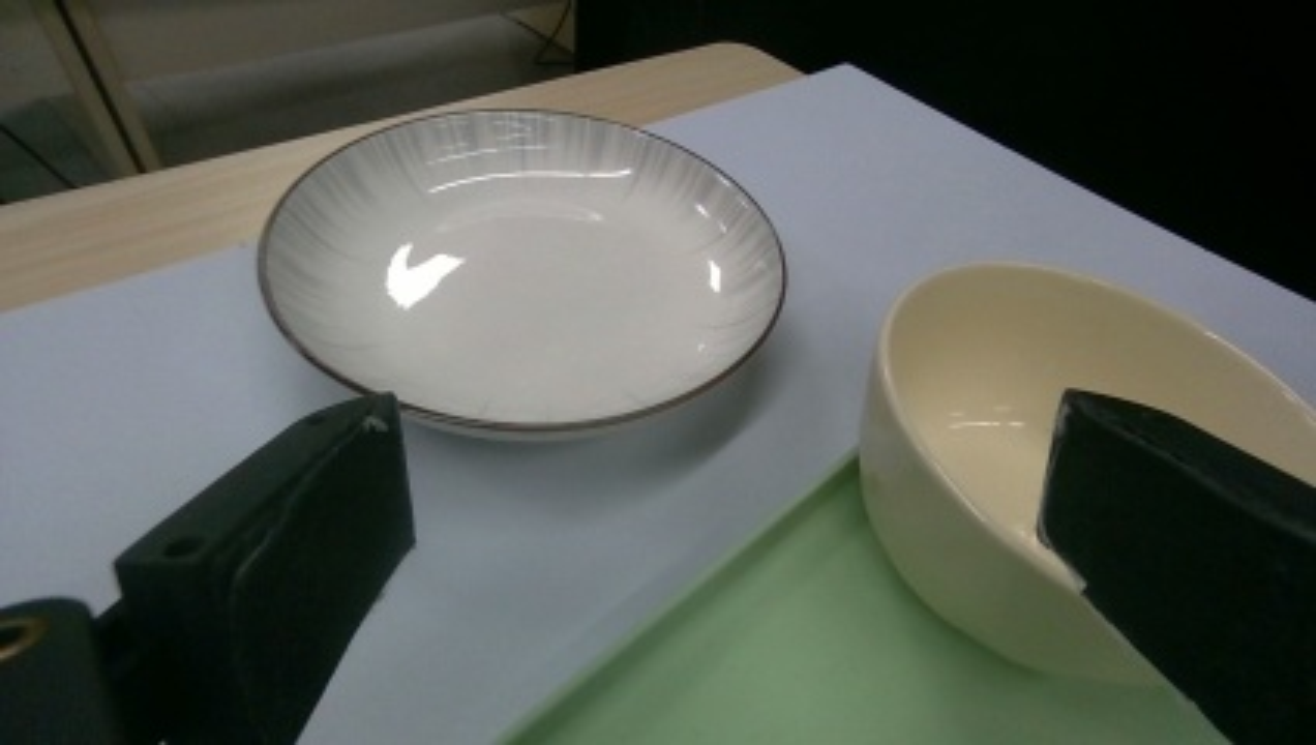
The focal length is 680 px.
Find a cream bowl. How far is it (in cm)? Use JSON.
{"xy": [1004, 333], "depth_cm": 22.1}
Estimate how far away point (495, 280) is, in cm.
26.2
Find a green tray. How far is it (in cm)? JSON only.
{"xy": [796, 656], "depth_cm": 17.8}
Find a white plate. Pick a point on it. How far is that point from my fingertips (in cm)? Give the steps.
Where the fingertips would meet: at (715, 417), depth ≈ 11.4 cm
White plate: at (522, 265), depth ≈ 27.0 cm
Ahead = object depth − fingertip depth = 27.0 − 11.4 = 15.6 cm
Right of the fingertips ≈ -6.4 cm
Down from the fingertips ≈ -5.0 cm
Straight-line distance = √(ahead² + right² + down²) = √(15.6² + (-6.4)² + (-5.0)²) = 17.6 cm
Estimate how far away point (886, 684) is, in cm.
17.7
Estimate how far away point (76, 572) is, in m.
0.171
